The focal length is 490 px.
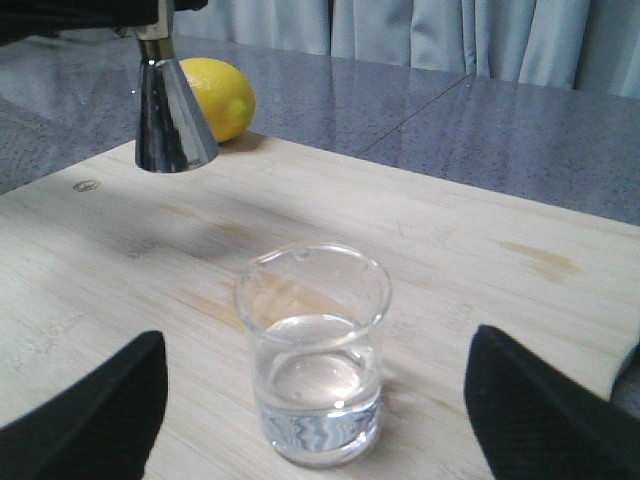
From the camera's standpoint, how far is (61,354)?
0.700 feet

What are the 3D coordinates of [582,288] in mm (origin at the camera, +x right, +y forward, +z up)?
(125, 239, -28)

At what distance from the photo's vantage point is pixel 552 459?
0.079 m

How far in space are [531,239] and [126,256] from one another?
0.225 metres

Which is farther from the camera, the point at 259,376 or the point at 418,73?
the point at 418,73

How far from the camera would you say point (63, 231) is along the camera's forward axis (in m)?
0.290

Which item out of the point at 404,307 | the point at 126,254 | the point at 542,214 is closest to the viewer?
the point at 404,307

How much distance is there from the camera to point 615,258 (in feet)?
0.849

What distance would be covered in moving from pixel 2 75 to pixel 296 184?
1.742 feet

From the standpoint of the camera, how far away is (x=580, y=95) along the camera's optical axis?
1.764 ft

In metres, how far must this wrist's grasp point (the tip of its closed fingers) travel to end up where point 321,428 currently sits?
0.064

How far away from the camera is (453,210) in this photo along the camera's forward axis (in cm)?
30.5

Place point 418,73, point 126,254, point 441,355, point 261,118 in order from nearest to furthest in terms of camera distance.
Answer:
point 441,355 → point 126,254 → point 261,118 → point 418,73

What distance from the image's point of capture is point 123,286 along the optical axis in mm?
251

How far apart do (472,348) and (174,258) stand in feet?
0.641

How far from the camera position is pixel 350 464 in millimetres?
164

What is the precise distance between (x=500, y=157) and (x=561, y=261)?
0.170 meters

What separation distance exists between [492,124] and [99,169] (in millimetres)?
348

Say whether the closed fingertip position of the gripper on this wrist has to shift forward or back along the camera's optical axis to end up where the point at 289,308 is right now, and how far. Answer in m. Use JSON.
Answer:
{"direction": "forward", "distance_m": 0.062}

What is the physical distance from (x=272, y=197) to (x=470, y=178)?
15.8 centimetres

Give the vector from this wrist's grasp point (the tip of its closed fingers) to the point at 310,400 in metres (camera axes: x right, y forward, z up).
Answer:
(-0.005, 0.051, -0.027)

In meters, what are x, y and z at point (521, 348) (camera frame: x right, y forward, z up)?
(0.040, 0.100, -0.024)

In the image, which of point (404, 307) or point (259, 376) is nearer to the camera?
point (259, 376)

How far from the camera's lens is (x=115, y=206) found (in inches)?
12.31

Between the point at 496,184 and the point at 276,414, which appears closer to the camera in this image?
the point at 276,414

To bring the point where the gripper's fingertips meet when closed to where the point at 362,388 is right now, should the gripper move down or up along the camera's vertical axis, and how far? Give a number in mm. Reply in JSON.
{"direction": "down", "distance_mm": 24}

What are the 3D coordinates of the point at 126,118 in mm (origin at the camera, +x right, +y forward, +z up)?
(-199, 497, 112)
